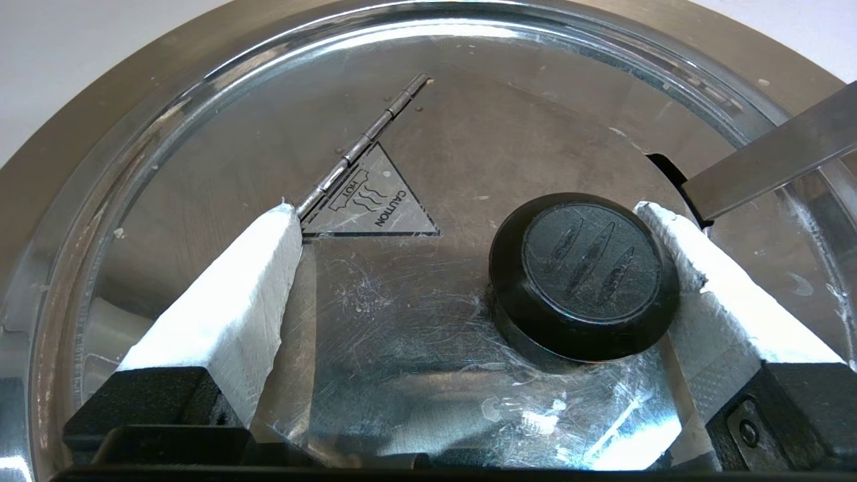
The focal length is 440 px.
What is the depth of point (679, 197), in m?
0.131
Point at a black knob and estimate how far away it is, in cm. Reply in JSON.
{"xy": [581, 268], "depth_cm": 9.6}
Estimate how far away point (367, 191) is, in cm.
13.5
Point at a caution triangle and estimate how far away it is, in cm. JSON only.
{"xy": [373, 208], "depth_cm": 13.2}
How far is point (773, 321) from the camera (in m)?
0.085
